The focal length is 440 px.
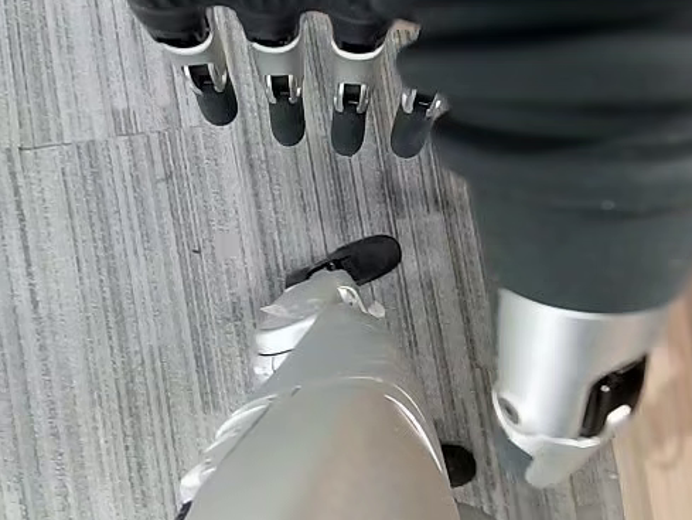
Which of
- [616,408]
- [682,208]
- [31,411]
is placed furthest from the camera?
[31,411]

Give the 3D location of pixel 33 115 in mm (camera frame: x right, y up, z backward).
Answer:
(-465, 215, -639)

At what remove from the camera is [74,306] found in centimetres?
63.5

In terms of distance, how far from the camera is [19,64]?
64.0cm

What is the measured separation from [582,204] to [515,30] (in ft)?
0.082

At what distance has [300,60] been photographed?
0.504 feet

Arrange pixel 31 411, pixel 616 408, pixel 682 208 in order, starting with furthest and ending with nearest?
pixel 31 411, pixel 616 408, pixel 682 208

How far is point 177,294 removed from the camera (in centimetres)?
65.5

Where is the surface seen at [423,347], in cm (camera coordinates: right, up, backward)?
(12.1, -13.7, -70.2)

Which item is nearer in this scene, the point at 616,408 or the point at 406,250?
the point at 616,408

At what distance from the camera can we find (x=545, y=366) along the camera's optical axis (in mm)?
82

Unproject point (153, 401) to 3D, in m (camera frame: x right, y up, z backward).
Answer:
(-0.284, -0.210, -0.644)

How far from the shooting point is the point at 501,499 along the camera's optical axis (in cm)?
71.0

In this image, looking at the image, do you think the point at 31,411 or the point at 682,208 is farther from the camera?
the point at 31,411

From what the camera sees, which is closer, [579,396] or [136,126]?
[579,396]

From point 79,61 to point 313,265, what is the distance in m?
0.468

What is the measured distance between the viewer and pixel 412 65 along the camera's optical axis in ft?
0.227

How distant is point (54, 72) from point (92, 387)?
472 millimetres

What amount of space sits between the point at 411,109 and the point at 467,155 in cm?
9.5

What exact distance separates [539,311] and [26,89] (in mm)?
803

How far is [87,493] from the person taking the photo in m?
0.627

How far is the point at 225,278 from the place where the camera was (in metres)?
0.665

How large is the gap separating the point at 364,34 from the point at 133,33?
68.4cm
